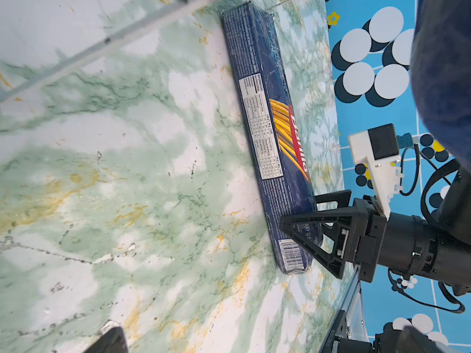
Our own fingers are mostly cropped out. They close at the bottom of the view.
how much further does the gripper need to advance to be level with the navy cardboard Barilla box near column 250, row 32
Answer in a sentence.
Projected onto the approach axis, the distance from the fingertips to the navy cardboard Barilla box near column 250, row 32 comes to 24 centimetres.

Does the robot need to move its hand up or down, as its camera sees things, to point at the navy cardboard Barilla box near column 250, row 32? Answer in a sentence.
Aiming the end effector at the navy cardboard Barilla box near column 250, row 32 requires, in the camera image, a move up.

